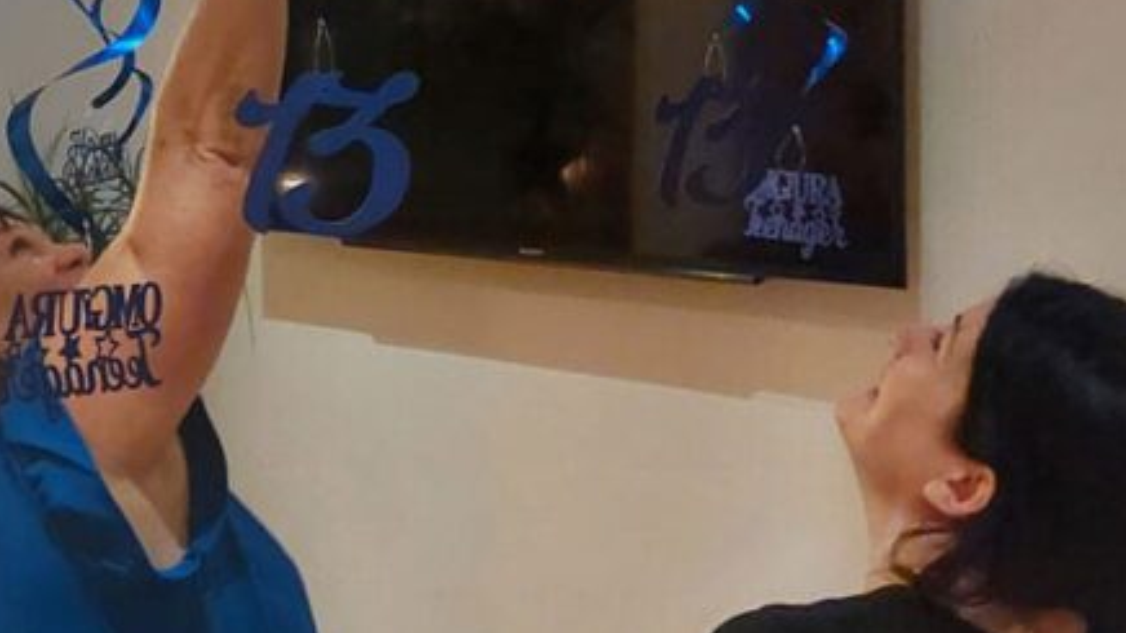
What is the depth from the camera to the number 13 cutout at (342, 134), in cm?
144.2
